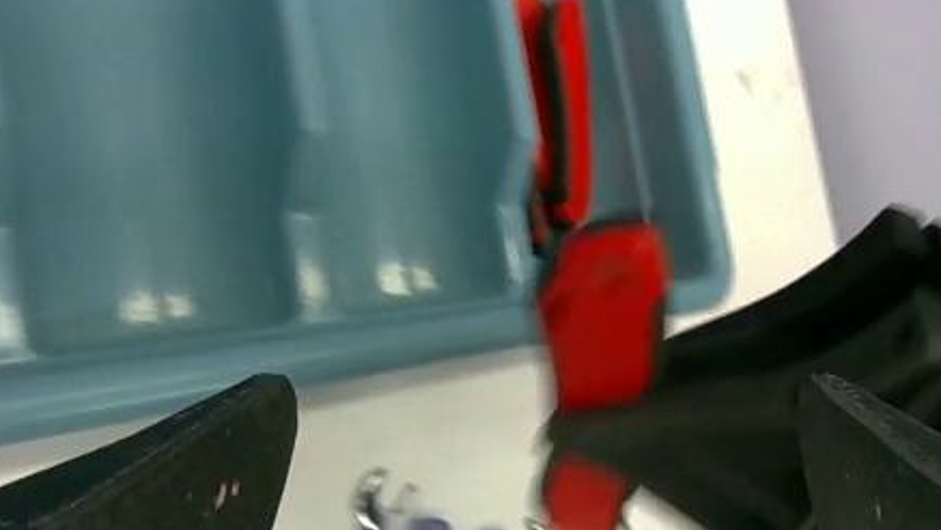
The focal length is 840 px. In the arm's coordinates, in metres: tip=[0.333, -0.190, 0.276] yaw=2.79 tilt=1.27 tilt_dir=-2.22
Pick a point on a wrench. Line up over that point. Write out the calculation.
Wrench: at (382, 524)
Where the gripper would land: (109, 473)
Offset right in the picture ≈ 0.131 m
Offset up in the picture ≈ -0.020 m
Picture right, in the arm's axes = (cos(yaw), sin(yaw)) = (cos(2.79), sin(2.79)) = (-0.939, 0.344)
Picture up, in the arm's axes = (-sin(yaw), cos(yaw)) = (-0.344, -0.939)
Move = offset right × picture right + offset up × picture up = 0.131 × (-0.939, 0.344) + (-0.020) × (-0.344, -0.939) = (-0.116, 0.064) m
New position = tip + move = (0.333, -0.190) + (-0.116, 0.064) = (0.217, -0.126) m
Length of the move = √((-0.116)² + 0.064²) = 0.132 m
Lined up already (within 0.02 m)? 0.132 ≥ 0.02, so no
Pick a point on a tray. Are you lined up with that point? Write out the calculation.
Tray: at (209, 121)
Where the gripper would land: (109, 473)
Offset right in the picture ≈ 0.017 m
Offset up in the picture ≈ 0.160 m
Picture right, in the arm's axes = (cos(yaw), sin(yaw)) = (cos(2.79), sin(2.79)) = (-0.939, 0.344)
Picture up, in the arm's axes = (-sin(yaw), cos(yaw)) = (-0.344, -0.939)
Move = offset right × picture right + offset up × picture up = 0.017 × (-0.939, 0.344) + 0.160 × (-0.344, -0.939) = (-0.071, -0.144) m
New position = tip + move = (0.333, -0.190) + (-0.071, -0.144) = (0.262, -0.334) m
Length of the move = √((-0.071)² + (-0.144)²) = 0.161 m
Lined up (within 0.02 m)? 0.161 ≥ 0.02, so no
